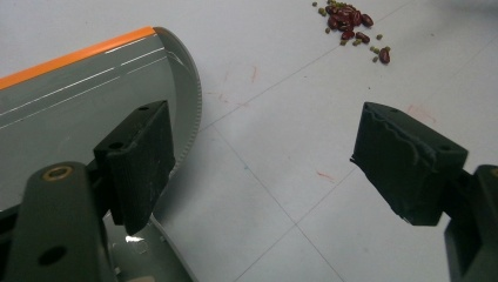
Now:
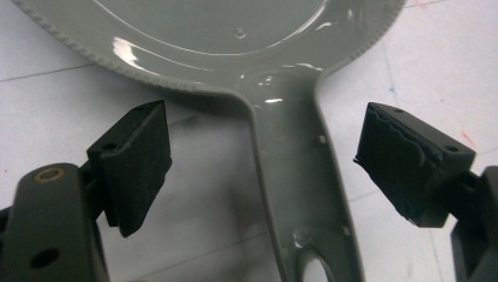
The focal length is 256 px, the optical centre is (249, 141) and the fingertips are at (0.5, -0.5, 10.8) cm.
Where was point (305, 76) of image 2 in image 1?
[167, 193]
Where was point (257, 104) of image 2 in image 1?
[119, 242]
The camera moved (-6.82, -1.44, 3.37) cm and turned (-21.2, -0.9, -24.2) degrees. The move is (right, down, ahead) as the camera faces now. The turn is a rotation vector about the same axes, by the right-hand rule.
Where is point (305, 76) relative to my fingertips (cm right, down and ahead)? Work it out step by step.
Match in image 1: (167, 193)
Lens distortion: small
Without the rotation = (167, 193) rotated by (21.2, 0.9, 24.2) degrees = (176, 62)
Shift in x = 176 - 305 = -129 px
Pixels from centre = 176 - 249 = -73 px
Depth = (focal length * move right - pixels from centre * move ahead) / shift = (256 * (-6.82) - (-73) * 3.37) / (-129) = (-1745.92 - (-246.01)) / (-129) = -1499.91 / (-129) = 11.6 cm
Right of the camera = (x - centre x) * depth / focal length = (305 - 249) * 11.6 / 256 = 2.5 cm
Down from the camera = (y - centre y) * depth / focal length = (76 - 141) * 11.6 / 256 = -2.9 cm
Offset = (right, down, depth) - fingertips = (2.5, -2.9, 11.6) - (0.5, -0.5, 10.8) = (2.0, -2.4, 0.8) cm
Between the fingers? no
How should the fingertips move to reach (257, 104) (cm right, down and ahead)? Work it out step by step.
Match in image 1: (119, 242)
Lens distortion: small
Without the rotation = (119, 242) rotated by (21.2, 0.9, 24.2) degrees = (119, 87)
Shift in x = 119 - 257 = -138 px
Pixels from centre = 119 - 249 = -130 px
Depth = (focal length * move right - pixels from centre * move ahead) / shift = (256 * (-6.82) - (-130) * 3.37) / (-138) = (-1745.92 - (-438.1)) / (-138) = -1307.82 / (-138) = 9.5 cm
Right of the camera = (x - centre x) * depth / focal length = (257 - 249) * 9.5 / 256 = 0.3 cm
Down from the camera = (y - centre y) * depth / focal length = (104 - 141) * 9.5 / 256 = -1.4 cm
Offset = (right, down, depth) - fingertips = (0.3, -1.4, 9.5) - (0.5, -0.5, 10.8) = (-0.2, -0.9, -1.3) cm
Between the fingers? maybe
